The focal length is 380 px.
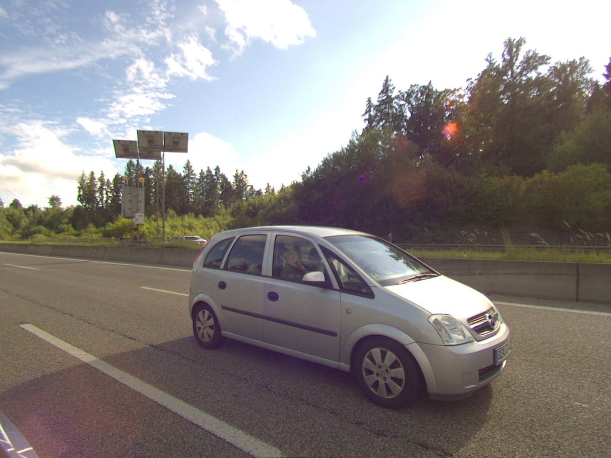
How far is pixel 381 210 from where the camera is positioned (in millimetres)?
40020

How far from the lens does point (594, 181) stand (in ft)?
94.5

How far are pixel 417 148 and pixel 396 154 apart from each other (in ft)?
7.20

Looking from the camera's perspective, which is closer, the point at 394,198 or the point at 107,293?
the point at 107,293

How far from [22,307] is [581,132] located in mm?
52539

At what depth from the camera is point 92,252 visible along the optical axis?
25534 mm

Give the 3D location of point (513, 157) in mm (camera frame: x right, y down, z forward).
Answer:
(30083, -10118, 55849)

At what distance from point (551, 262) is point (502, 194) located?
26.1 m

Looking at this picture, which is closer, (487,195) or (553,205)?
(553,205)

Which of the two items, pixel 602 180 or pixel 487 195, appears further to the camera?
pixel 487 195

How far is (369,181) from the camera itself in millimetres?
34922

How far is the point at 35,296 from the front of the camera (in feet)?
30.7

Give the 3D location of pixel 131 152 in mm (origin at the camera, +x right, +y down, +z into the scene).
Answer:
(-10966, -4690, 23807)

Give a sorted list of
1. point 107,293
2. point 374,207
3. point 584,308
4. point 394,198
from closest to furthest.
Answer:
1. point 584,308
2. point 107,293
3. point 394,198
4. point 374,207

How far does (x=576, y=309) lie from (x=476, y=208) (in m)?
28.2

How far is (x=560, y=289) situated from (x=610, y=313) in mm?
1604

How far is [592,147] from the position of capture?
42716mm

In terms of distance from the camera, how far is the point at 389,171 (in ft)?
118

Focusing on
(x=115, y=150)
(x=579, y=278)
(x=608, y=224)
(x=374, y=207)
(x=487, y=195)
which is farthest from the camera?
(x=374, y=207)

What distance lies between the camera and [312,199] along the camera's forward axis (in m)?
39.7

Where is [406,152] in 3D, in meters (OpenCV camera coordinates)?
(9.32, -6.88, 35.48)

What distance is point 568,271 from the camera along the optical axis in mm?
8552

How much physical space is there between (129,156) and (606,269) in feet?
79.4
